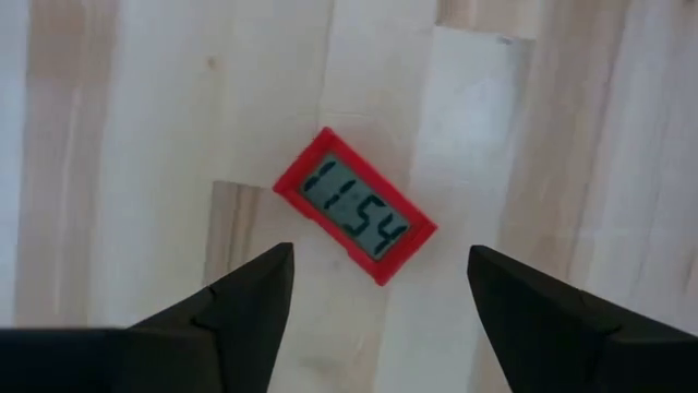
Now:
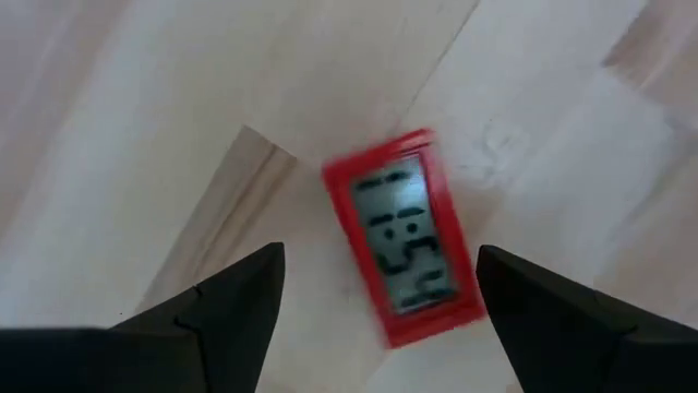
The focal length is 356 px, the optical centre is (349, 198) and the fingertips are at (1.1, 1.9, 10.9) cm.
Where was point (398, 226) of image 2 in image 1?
[345, 199]
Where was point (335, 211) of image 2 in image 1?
[297, 209]
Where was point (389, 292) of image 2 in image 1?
[363, 247]
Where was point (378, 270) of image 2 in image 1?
[349, 235]
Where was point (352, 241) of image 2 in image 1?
[321, 224]
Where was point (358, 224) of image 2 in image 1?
[318, 211]
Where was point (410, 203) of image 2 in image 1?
[345, 180]
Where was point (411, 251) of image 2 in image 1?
[363, 212]
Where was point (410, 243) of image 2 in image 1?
[360, 207]
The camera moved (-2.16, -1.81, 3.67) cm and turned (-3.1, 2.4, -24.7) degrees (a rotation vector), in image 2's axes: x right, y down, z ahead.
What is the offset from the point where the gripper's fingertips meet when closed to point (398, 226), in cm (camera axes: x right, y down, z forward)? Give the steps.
Same point in image 1: (345, 199)
Lens distortion: small
Corrected for the turn = (345, 199) rotated by (3.1, -2.4, 24.7) degrees = (335, 175)
Shift in x = 335 - 398 = -63 px
Pixels from centre = 335 - 349 = -14 px
Depth = (focal length · move right - pixels from centre · move ahead) / shift = (356 · (-2.16) - (-14) · 3.67) / (-63) = (-768.96 - (-51.38)) / (-63) = -717.58 / (-63) = 11.4 cm
Right of the camera = (x - centre x) · depth / focal length = (398 - 349) · 11.4 / 356 = 1.6 cm
Down from the camera = (y - centre y) · depth / focal length = (226 - 198) · 11.4 / 356 = 0.9 cm
From the fingertips = (right, down, depth) - fingertips = (1.6, 0.9, 11.4) - (1.1, 1.9, 10.9) = (0.5, -1.0, 0.5) cm
If I closed now, would that point be between the fingertips? maybe
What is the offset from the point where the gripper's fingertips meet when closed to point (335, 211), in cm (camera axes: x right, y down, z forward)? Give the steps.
Same point in image 1: (297, 209)
Lens distortion: small
Corrected for the turn = (297, 209) rotated by (3.1, -2.4, 24.7) degrees = (286, 164)
Shift in x = 286 - 335 = -49 px
Pixels from centre = 286 - 349 = -63 px
Depth = (focal length · move right - pixels from centre · move ahead) / shift = (356 · (-2.16) - (-63) · 3.67) / (-49) = (-768.96 - (-231.21)) / (-49) = -537.75 / (-49) = 11.0 cm
Right of the camera = (x - centre x) · depth / focal length = (335 - 349) · 11.0 / 356 = -0.4 cm
Down from the camera = (y - centre y) · depth / focal length = (211 - 198) · 11.0 / 356 = 0.4 cm
From the fingertips = (right, down, depth) - fingertips = (-0.4, 0.4, 11.0) - (1.1, 1.9, 10.9) = (-1.5, -1.5, 0.1) cm
If I closed now, would that point be between the fingertips? maybe
